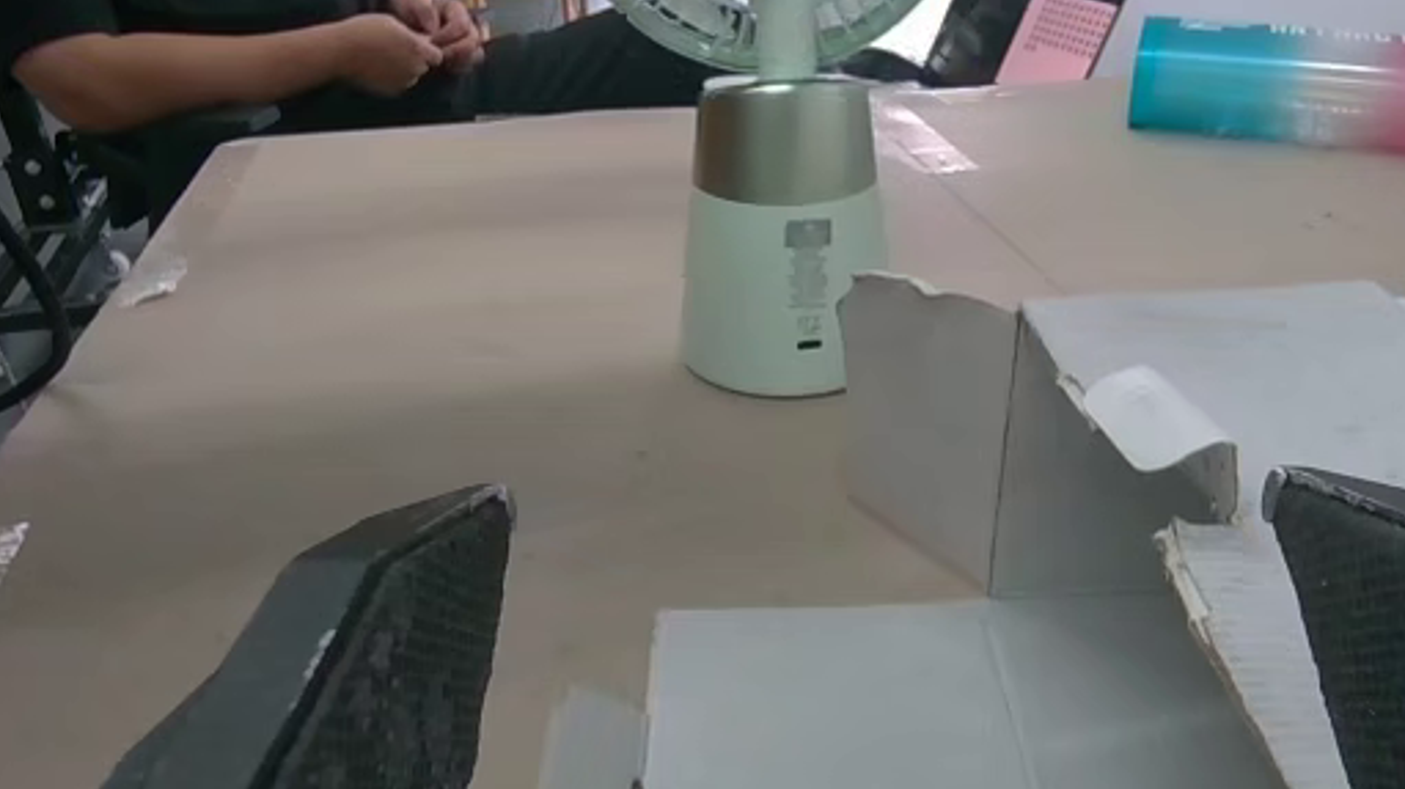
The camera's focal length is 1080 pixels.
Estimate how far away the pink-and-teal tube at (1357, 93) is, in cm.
57.9
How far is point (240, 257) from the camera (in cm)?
47.5
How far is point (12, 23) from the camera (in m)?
1.00
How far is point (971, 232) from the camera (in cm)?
49.3
